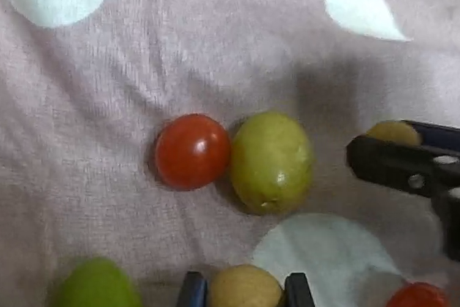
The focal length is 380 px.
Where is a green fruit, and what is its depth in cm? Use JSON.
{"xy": [271, 167], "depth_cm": 14.3}
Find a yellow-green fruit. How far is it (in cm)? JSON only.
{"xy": [243, 294], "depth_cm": 10.7}
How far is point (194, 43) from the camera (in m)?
0.155
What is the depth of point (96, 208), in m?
0.145
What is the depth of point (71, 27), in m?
0.126
